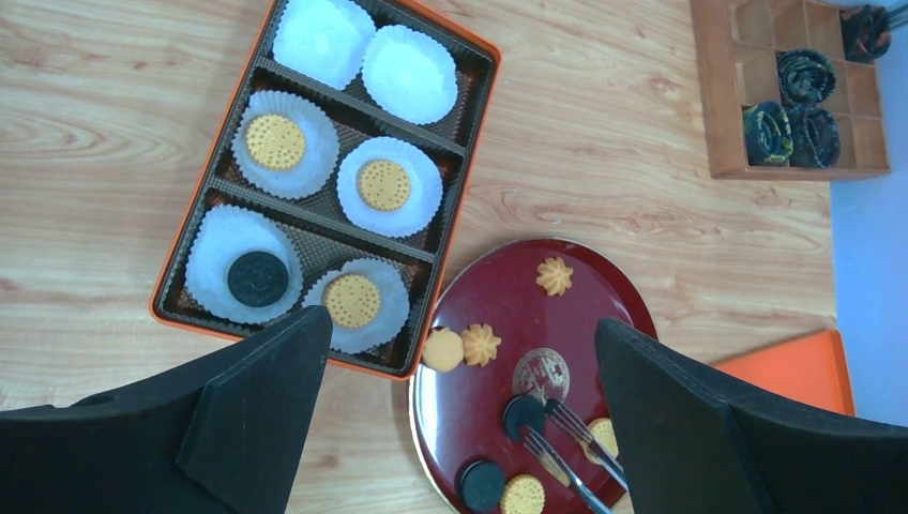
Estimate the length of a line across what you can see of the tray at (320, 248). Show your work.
Real span ≈ 20.1 cm
Opposite edges: (214, 141), (459, 207)
Apparent span = √((459 − 214)² + (207 − 141)²) = 254 px
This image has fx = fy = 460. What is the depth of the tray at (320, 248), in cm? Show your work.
Depth = focal length × real span ÷ apparent span = 460 × 20.1 ÷ 254 = 36.4 cm
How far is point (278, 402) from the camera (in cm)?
11.0
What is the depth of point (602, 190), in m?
0.545
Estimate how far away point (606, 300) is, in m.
0.529
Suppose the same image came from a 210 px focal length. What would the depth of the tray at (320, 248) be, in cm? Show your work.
Depth = focal length × real span ÷ apparent span = 210 × 20.1 ÷ 254 = 16.6 cm
